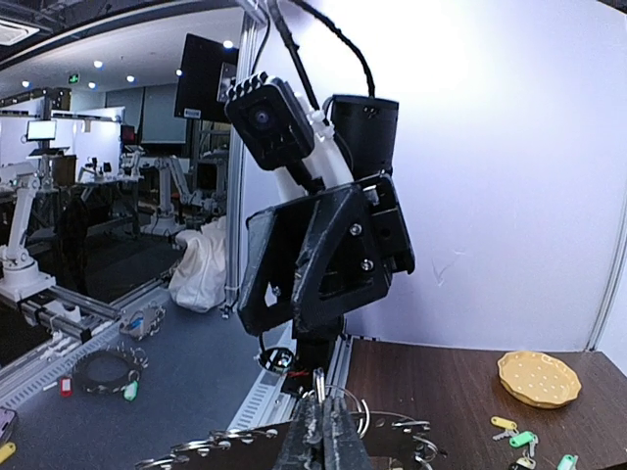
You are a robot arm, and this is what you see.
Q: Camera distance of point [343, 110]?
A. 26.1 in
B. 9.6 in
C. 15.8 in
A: B. 9.6 in
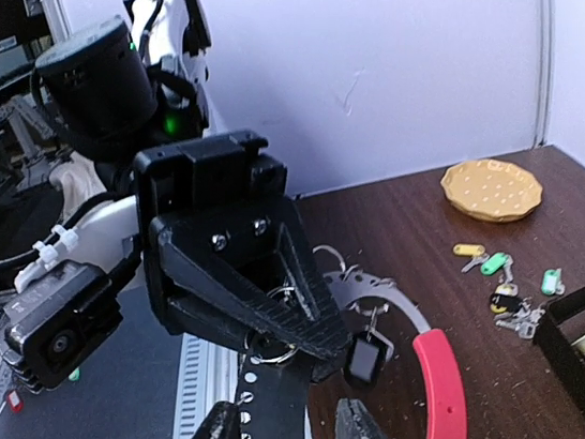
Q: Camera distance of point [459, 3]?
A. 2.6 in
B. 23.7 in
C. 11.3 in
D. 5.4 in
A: B. 23.7 in
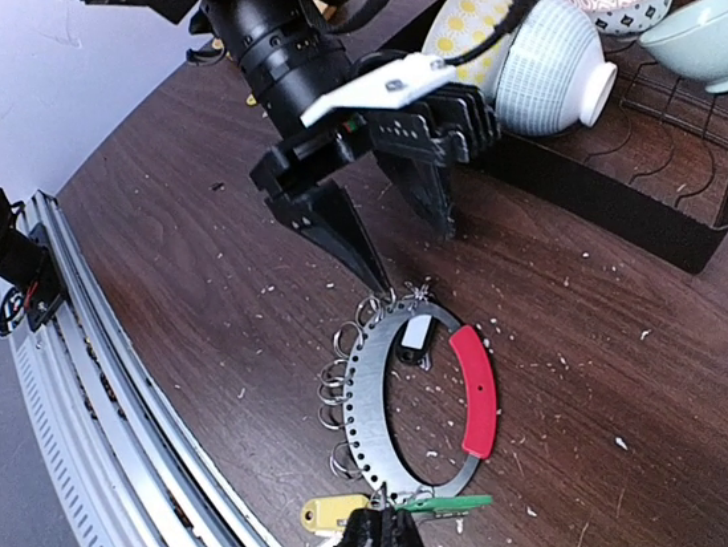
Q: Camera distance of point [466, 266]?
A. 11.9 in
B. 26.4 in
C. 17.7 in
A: A. 11.9 in
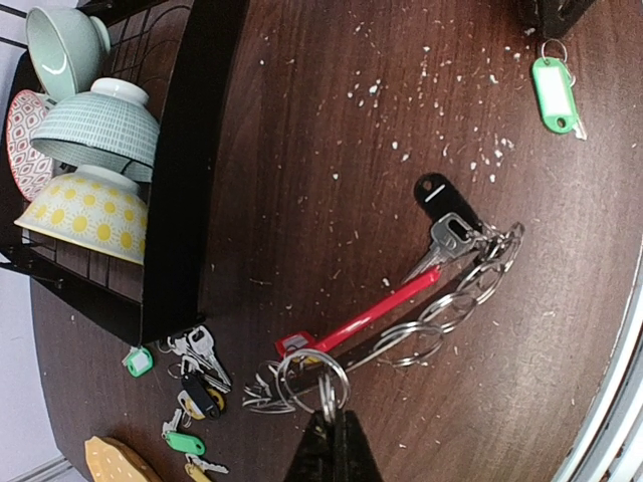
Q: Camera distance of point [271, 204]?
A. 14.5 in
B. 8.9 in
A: B. 8.9 in
